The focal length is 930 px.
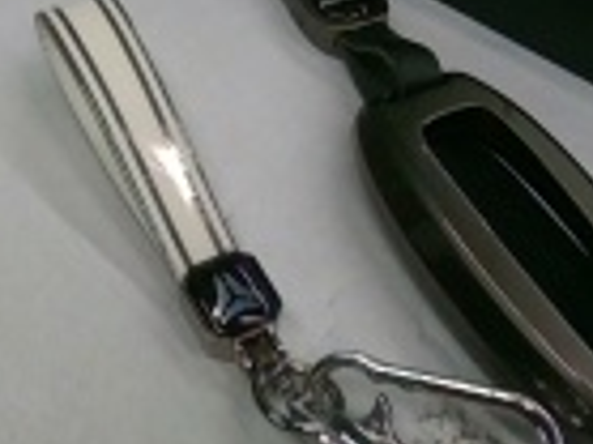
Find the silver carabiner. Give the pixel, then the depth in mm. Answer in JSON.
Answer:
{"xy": [441, 420], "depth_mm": 174}

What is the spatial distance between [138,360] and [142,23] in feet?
0.301

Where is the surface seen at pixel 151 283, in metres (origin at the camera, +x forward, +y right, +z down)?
(0.186, -0.030, 0.013)

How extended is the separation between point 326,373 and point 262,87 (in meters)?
0.078

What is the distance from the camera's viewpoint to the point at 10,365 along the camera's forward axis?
6.78 inches

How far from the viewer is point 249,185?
0.202 m

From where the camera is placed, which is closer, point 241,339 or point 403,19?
point 241,339

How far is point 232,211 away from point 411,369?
5.2 cm

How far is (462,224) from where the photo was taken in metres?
0.178

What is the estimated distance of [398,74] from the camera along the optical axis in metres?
0.203

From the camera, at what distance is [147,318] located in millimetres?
181

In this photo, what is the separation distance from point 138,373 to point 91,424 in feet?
0.044

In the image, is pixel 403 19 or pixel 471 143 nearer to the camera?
pixel 471 143

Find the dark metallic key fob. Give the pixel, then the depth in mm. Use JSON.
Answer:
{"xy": [535, 254], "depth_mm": 179}

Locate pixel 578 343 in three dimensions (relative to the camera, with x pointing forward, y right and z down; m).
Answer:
(0.168, 0.049, 0.021)

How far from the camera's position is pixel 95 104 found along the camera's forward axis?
18.8cm

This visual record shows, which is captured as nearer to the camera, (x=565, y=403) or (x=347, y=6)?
(x=565, y=403)

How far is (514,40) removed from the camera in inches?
9.20

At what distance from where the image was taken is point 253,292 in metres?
0.176
